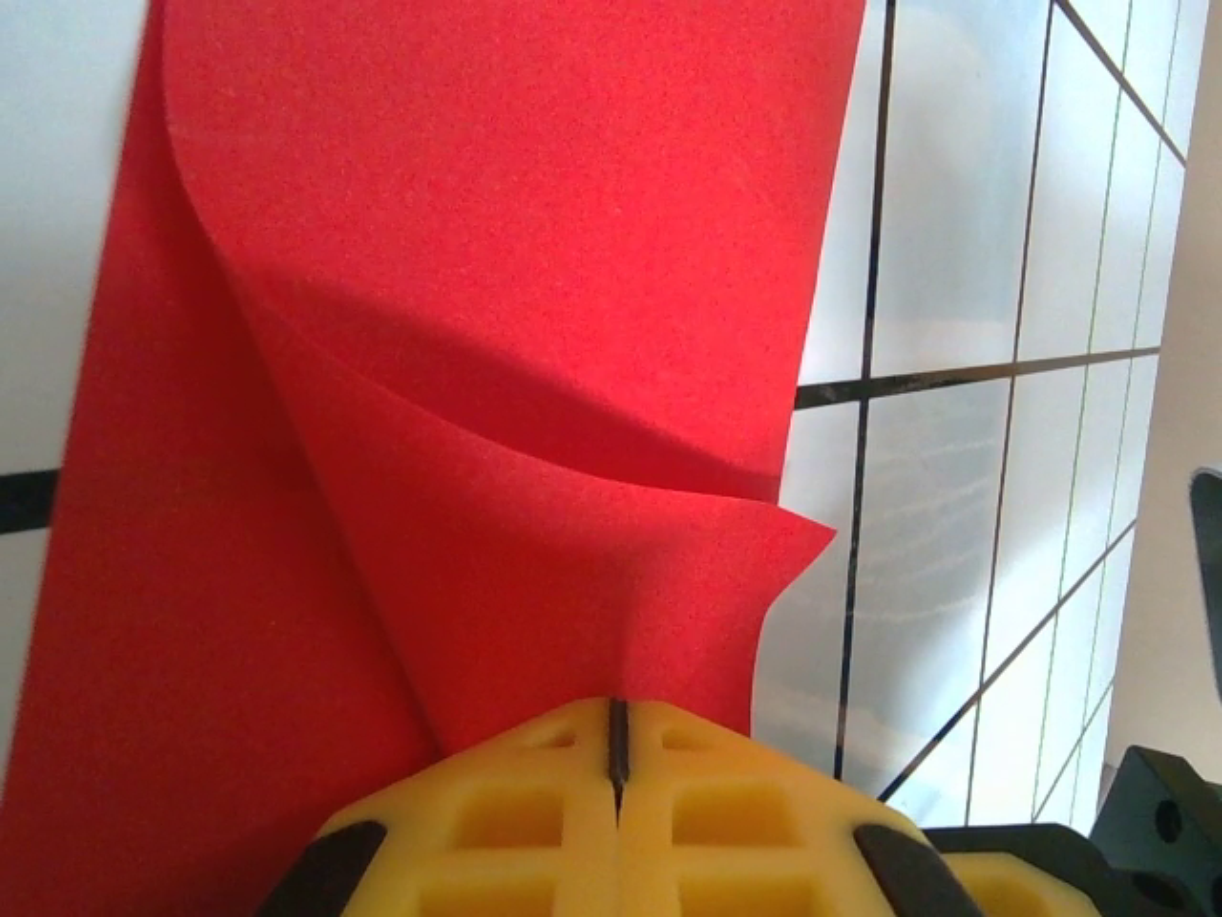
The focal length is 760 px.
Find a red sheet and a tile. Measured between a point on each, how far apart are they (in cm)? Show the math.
Red sheet: pixel (426, 444), depth ~ 7.1 cm
Tile: pixel (936, 440), depth ~ 17.8 cm
Difference across the image ~ 9.5 cm
Depth difference = 17.8 - 7.1 = 10.7 cm
Total distance = sqrt(difference across the image**2 + depth difference**2) = sqrt(9.5**2 + 10.7**2) = 14.3 cm
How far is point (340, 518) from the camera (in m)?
0.07
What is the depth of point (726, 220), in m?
0.10
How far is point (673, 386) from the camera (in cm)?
10.0
